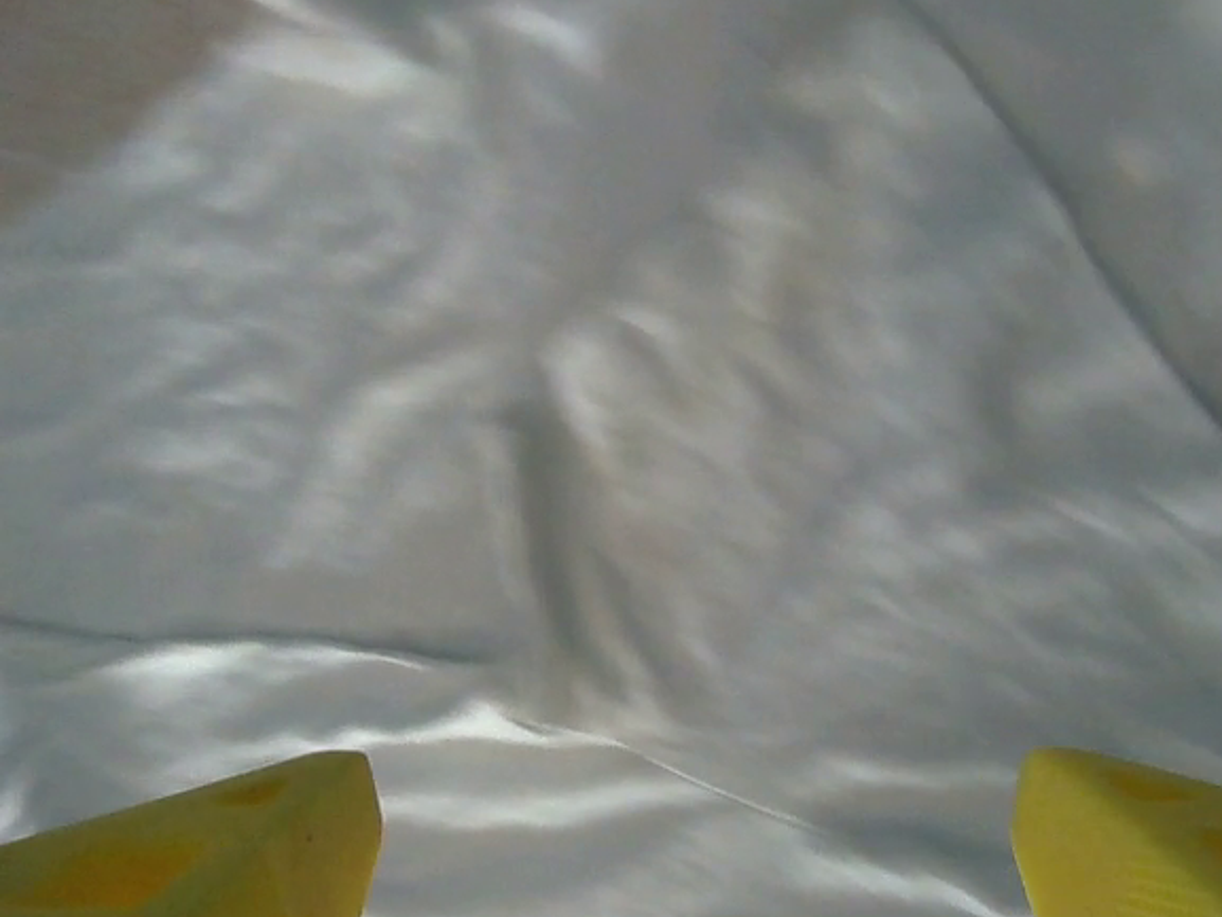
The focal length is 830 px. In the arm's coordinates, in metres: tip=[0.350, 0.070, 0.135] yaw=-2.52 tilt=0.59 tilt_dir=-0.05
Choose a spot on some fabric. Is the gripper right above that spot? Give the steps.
Fabric: at (693, 411)
Where the gripper would land: (925, 578)
Gap right in the image ≈ -0.061 m
Gap up in the image ≈ 0.040 m
Image right, in the arm's axes = (cos(yaw), sin(yaw)) = (cos(-2.52), sin(-2.52)) = (-0.813, -0.582)
Image up, in the arm's axes = (-sin(yaw), cos(yaw)) = (0.582, -0.813)
Move = gap right · image right + gap up · image up = -0.061 · (-0.813, -0.582) + 0.040 · (0.582, -0.813) = (0.073, 0.003) m
New position = tip + move = (0.350, 0.070) + (0.073, 0.003) = (0.423, 0.073) m
Length of the move = √(0.073² + 0.003²) = 0.073 m
Lined up (within 0.02 m)? 0.073 ≥ 0.02, so no
